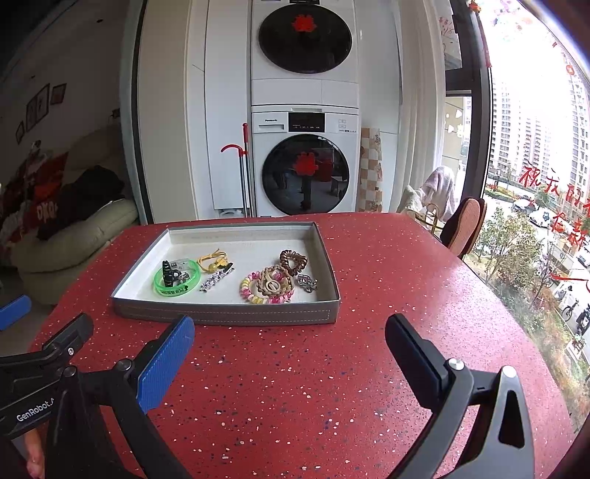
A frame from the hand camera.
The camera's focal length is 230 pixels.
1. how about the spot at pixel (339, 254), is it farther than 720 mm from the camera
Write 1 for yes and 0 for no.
0
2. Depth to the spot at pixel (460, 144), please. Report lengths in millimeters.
Around 951 mm
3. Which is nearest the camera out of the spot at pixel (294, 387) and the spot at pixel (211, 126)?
The spot at pixel (294, 387)
